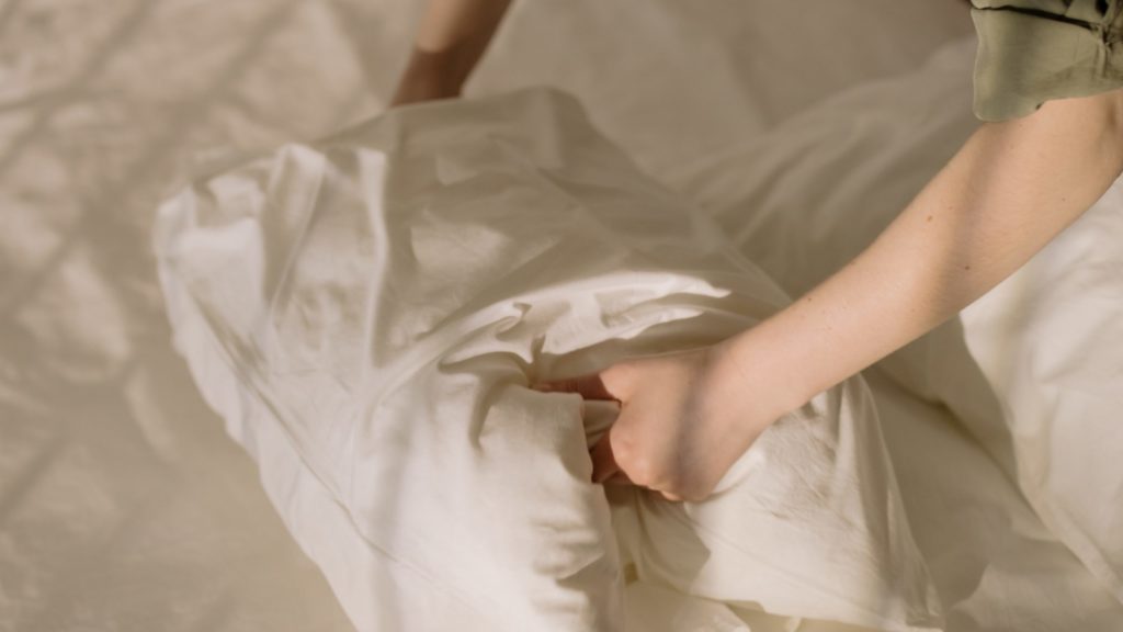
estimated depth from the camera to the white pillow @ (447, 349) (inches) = 43
